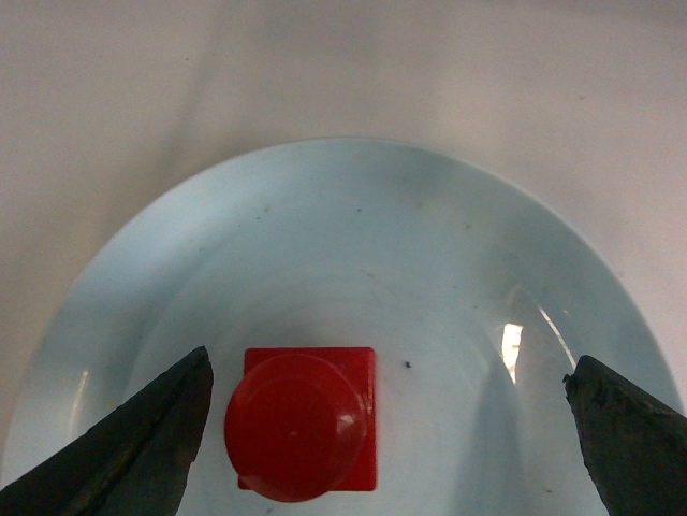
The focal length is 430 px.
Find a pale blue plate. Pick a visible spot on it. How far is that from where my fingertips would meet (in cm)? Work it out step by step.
Where the fingertips would meet: pixel (388, 364), depth ~ 10.1 cm
Pale blue plate: pixel (429, 247), depth ~ 14.0 cm
Forward = object depth - fingertip depth = 14.0 - 10.1 = 3.9 cm
Right of the fingertips ~ 1.7 cm
Down from the fingertips ~ -2.9 cm
Total distance = sqrt(forward**2 + right**2 + down**2) = sqrt(3.9**2 + 1.7**2 + (-2.9)**2) = 5.1 cm
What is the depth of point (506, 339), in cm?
13.2
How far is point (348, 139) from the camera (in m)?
0.14
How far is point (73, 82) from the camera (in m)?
0.17
